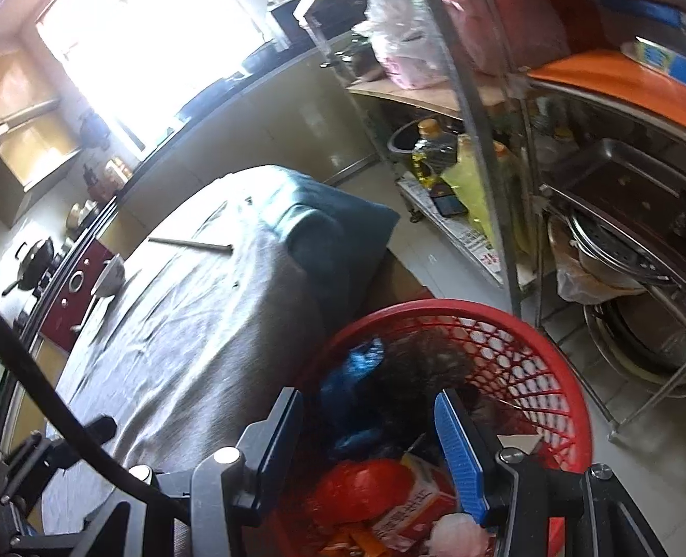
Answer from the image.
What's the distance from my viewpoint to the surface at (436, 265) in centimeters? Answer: 97.4 centimetres.
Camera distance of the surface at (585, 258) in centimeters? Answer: 38.5 centimetres.
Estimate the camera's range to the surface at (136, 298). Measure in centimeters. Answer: 49.5 centimetres.
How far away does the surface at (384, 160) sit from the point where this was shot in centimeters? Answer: 104.6 centimetres.
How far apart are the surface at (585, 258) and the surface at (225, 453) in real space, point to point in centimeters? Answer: 51.6 centimetres.
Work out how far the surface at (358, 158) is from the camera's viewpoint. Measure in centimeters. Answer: 158.3 centimetres.
